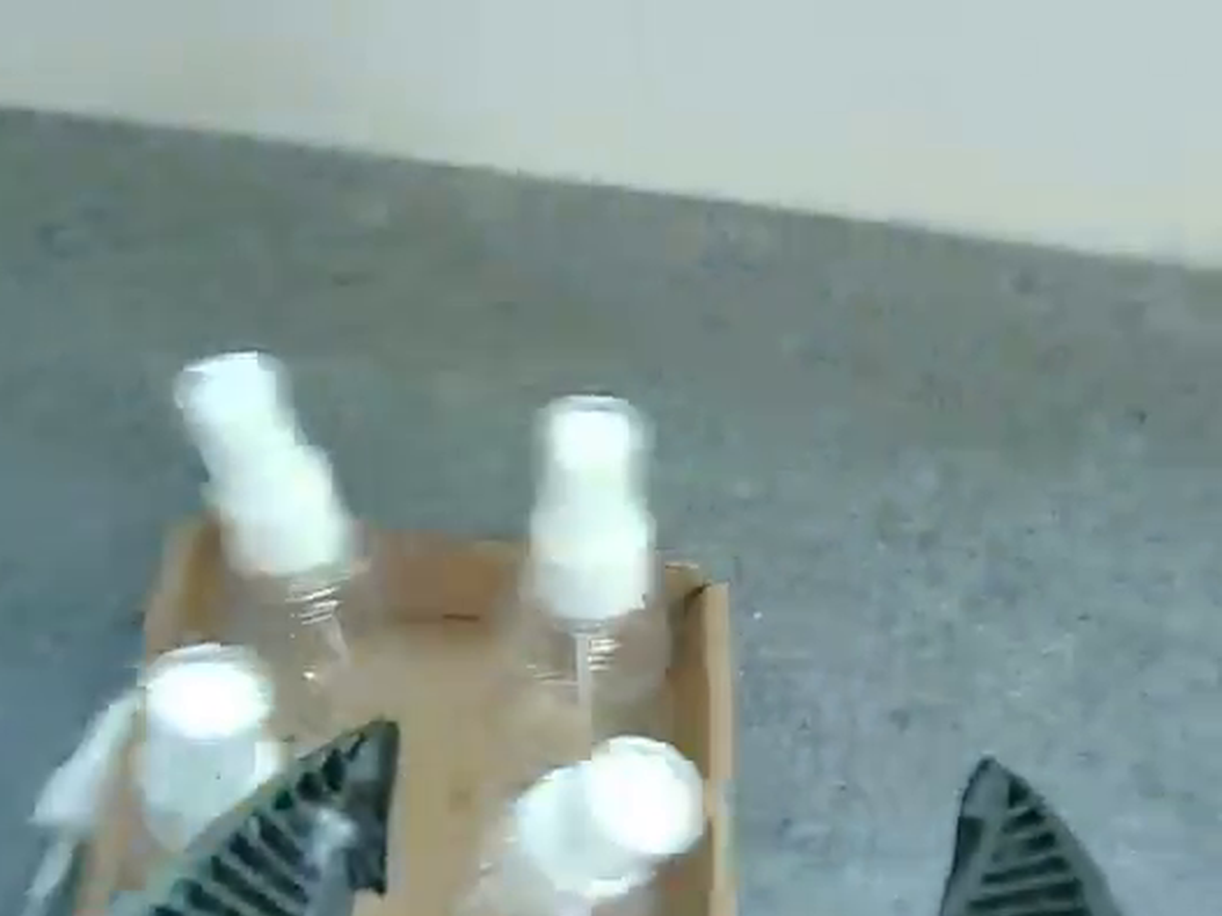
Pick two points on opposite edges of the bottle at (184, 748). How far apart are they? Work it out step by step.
Actual span: about 2.2 cm
Edge pixels: (138, 758), (269, 731)
Apparent span = sqrt((269 - 138)^2 + (758 - 731)^2) = 134 px
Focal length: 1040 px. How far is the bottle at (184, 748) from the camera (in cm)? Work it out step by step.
Distance from the camera = focal length * actual span / apparent span = 1040 * 2.2 / 134 = 17.1 cm
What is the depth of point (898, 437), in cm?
36.2
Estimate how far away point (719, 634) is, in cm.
28.0
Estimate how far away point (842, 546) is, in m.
0.341
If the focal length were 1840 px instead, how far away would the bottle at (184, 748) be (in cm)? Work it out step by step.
Distance from the camera = focal length * actual span / apparent span = 1840 * 2.2 / 134 = 30.2 cm
